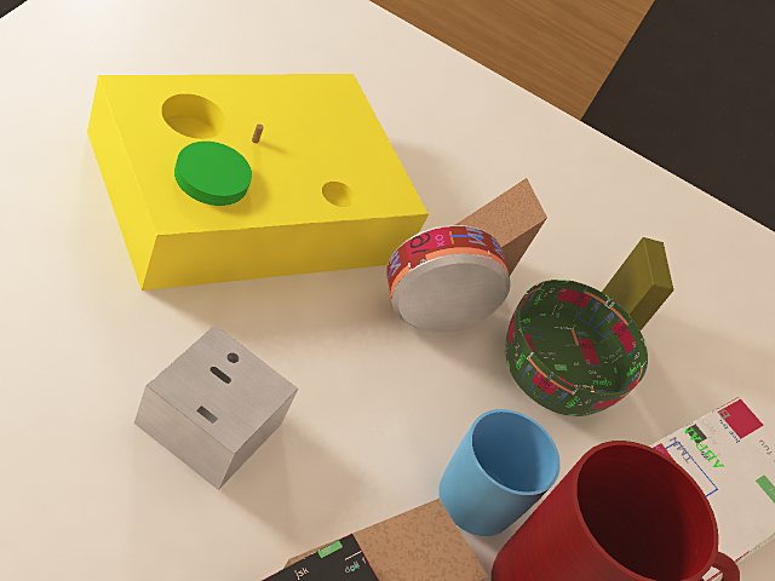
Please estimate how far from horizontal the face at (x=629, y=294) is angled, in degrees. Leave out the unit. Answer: 90
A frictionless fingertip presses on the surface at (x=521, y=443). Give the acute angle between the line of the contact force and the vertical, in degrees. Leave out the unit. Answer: 87
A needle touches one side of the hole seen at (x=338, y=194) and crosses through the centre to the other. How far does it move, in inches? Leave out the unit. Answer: 1.0
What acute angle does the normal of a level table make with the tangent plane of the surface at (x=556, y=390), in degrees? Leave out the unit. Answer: 5
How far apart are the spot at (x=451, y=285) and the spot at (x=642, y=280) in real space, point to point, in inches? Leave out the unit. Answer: 6.4
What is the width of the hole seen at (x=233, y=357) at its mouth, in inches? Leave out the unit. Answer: 0.3
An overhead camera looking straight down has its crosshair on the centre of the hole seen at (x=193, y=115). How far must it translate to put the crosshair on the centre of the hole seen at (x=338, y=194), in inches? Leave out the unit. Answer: 4.6
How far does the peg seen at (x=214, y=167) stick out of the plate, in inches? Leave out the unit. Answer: 0.4
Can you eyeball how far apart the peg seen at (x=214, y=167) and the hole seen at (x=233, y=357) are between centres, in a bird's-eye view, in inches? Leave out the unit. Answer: 5.5
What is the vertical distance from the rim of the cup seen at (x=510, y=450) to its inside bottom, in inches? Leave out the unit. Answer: 2.3
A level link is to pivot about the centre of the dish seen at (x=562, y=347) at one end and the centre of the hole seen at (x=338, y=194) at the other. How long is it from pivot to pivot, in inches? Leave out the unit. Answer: 8.0
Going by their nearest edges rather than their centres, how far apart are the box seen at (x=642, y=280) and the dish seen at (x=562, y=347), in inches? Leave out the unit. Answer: 0.3
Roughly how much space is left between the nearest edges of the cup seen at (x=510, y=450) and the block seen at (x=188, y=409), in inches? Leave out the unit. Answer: 4.2
